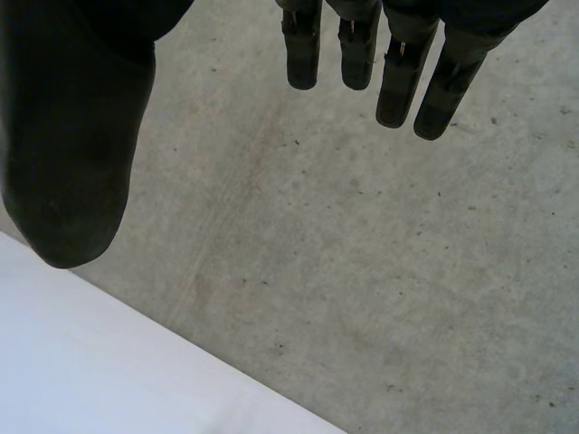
Input: how far is the surface at (274, 108) from the surface at (272, 311) in real life
Report lengths in cm. A rough figure will do. Spell it out.
Output: thirty-seven centimetres
Input: What's the camera's distance to the surface at (272, 311)? Report lengths in cm. A rough figure will do. Spell it out.
Output: sixty-five centimetres
Input: If I'm looking through this camera, how far away is the surface at (274, 108)? Report lengths in cm. A rough figure will do. Spell it out.
Output: sixty-six centimetres
Input: Please report the distance between the lens and the surface at (179, 238). Report lengths in cm. A rough figure will do. Spell it out.
Output: sixty-nine centimetres
